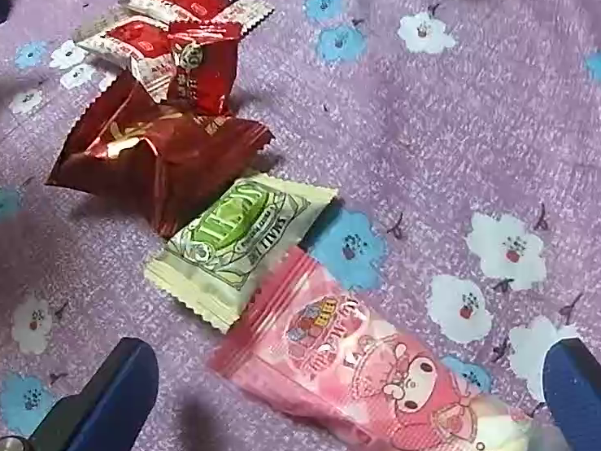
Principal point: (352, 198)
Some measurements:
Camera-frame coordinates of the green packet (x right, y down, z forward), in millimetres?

(-35, 16, 126)

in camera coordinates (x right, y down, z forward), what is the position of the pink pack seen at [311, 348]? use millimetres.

(-10, 36, 118)

